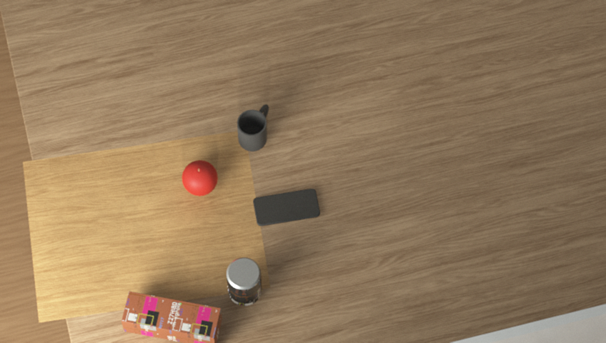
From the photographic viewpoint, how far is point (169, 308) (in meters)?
3.579

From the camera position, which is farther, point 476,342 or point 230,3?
point 230,3

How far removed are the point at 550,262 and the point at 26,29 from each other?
1340 millimetres

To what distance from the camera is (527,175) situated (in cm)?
378.6

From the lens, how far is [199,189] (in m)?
3.709

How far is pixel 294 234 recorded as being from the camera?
3.724 meters

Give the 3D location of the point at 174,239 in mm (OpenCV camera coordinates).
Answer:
(-286, 152, 3717)

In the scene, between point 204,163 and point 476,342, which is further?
point 204,163

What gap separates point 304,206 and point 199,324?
381 millimetres

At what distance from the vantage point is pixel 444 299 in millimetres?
3661

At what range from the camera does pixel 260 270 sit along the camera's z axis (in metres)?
3.573

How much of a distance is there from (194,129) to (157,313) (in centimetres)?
48.0

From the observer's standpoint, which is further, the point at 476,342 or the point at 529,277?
the point at 529,277

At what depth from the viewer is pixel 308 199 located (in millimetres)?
3751

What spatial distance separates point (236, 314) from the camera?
3.644 metres

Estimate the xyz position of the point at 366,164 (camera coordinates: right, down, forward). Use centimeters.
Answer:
(14.4, -1.5, 379.6)

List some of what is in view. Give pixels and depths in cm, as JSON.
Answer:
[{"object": "can", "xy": [244, 281], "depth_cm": 355.9}, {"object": "phone", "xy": [286, 207], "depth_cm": 374.2}]

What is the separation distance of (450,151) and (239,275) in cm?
59.7
